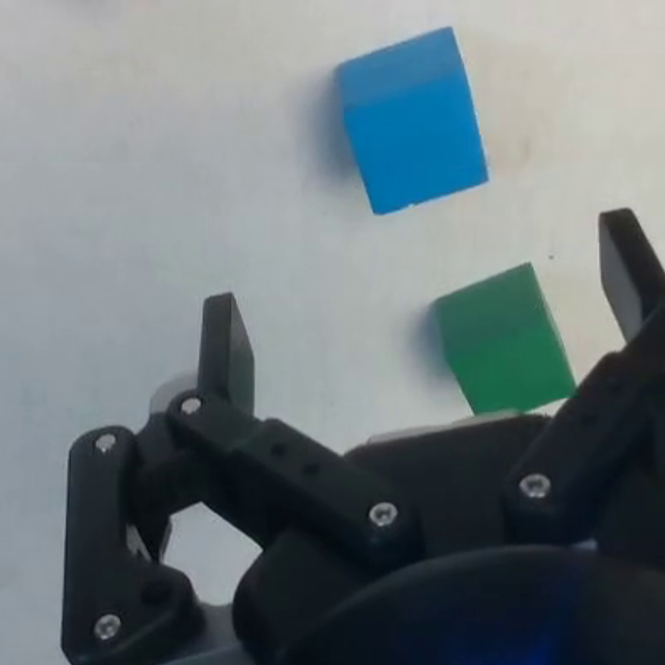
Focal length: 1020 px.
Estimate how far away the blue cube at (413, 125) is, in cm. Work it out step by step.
Actual size ≈ 6.5 cm
Edges: (389, 48), (436, 196)
Size in the image = √((436 - 389)² + (196 - 48)²) = 155 px
Distance from the camera = focal length × actual size / size in the image = 1020 × 6.5 / 155 = 42.8 cm
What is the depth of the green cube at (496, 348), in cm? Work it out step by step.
Actual size ≈ 5.1 cm
Edges: (449, 367), (555, 326)
Size in the image = √((555 - 449)² + (367 - 326)²) = 114 px
Distance from the camera = focal length × actual size / size in the image = 1020 × 5.1 / 114 = 45.6 cm
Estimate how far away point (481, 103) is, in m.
0.454
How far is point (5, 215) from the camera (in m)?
0.493
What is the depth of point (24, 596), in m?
0.669
